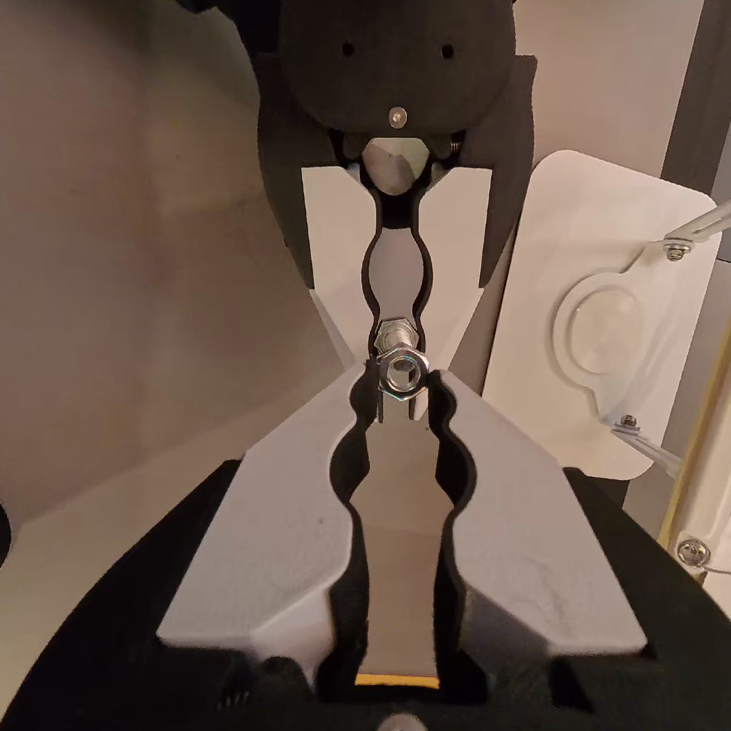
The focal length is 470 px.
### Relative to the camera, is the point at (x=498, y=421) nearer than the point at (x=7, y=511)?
yep

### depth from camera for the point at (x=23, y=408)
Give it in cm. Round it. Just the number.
30

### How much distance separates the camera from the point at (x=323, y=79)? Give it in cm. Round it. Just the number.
16

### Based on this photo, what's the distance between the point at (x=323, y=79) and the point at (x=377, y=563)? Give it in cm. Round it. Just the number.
31

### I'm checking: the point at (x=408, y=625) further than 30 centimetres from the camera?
yep

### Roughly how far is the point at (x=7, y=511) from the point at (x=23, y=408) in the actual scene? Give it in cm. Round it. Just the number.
7

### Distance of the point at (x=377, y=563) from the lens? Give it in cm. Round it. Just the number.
35

